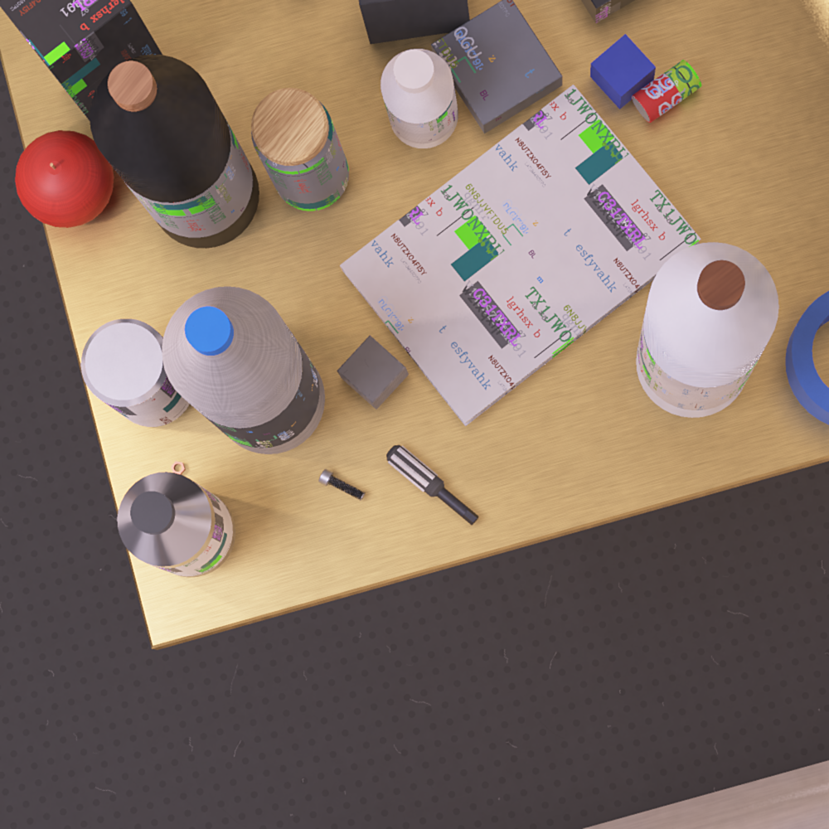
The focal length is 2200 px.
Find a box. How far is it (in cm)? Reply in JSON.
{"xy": [497, 65], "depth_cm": 173.6}
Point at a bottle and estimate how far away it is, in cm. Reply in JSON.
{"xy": [705, 328], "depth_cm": 145.1}
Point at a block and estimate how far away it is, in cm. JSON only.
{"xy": [373, 372], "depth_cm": 169.7}
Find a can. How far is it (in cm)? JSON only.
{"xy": [131, 373], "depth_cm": 162.3}
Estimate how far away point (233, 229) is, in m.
1.733
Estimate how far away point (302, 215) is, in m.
1.757
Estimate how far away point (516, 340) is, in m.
1.714
